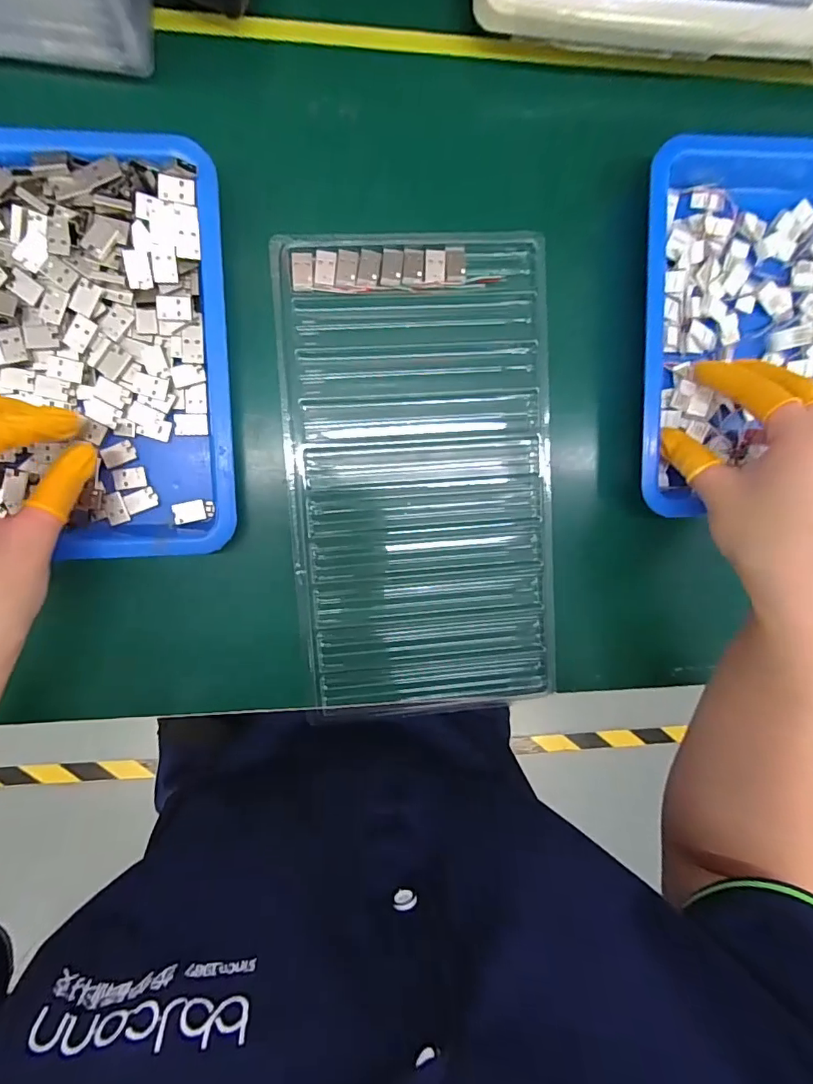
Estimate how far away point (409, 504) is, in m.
0.297
